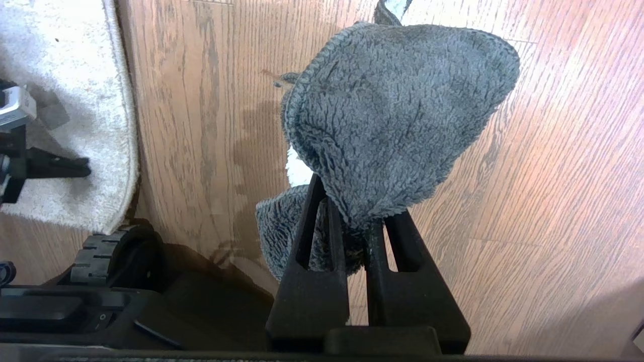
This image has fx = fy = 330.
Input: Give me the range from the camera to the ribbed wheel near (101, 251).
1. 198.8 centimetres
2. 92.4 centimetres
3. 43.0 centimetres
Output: 3
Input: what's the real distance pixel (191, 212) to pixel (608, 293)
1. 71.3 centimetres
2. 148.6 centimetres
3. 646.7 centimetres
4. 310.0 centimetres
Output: 1
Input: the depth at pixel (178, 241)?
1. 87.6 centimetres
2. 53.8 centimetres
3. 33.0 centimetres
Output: 2
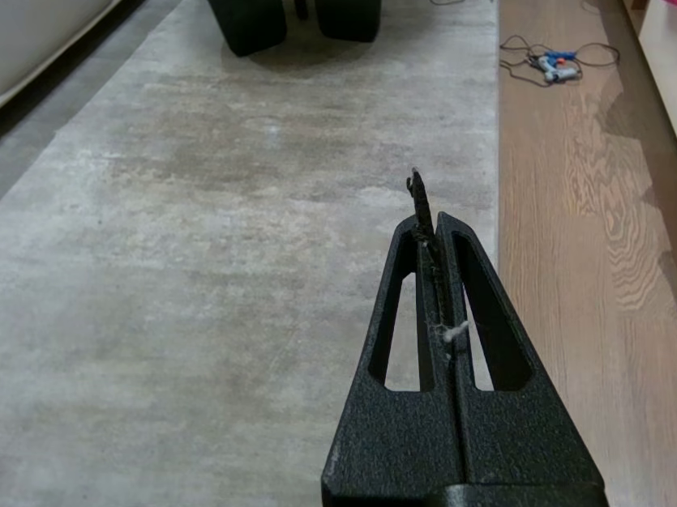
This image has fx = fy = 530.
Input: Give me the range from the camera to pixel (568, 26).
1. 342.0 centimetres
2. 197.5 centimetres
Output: 2
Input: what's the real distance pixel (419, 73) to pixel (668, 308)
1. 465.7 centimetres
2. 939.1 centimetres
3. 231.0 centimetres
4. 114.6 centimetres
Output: 4
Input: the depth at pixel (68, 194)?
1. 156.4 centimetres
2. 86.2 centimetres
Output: 1
